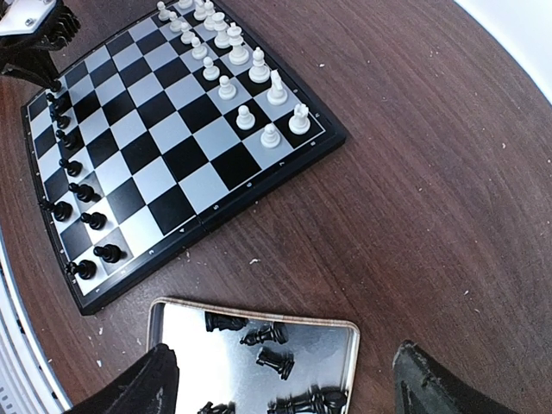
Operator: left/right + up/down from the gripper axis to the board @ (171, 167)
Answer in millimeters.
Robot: 94 mm left and 21 mm up
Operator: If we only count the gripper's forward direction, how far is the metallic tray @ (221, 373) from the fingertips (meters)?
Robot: 0.074 m
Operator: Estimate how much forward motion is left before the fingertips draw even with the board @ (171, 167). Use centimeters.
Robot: 16.5 cm
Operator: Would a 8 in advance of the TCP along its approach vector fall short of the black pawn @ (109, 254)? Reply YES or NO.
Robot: NO
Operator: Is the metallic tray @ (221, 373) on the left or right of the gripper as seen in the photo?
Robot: left
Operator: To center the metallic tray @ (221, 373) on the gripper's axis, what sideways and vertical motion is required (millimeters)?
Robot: 50 mm left and 123 mm down
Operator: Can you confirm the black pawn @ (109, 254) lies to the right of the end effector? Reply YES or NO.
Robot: NO
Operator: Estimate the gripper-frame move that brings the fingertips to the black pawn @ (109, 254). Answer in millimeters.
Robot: 141 mm left, 34 mm down and 113 mm forward
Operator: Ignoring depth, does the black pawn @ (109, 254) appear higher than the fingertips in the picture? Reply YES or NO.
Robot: YES
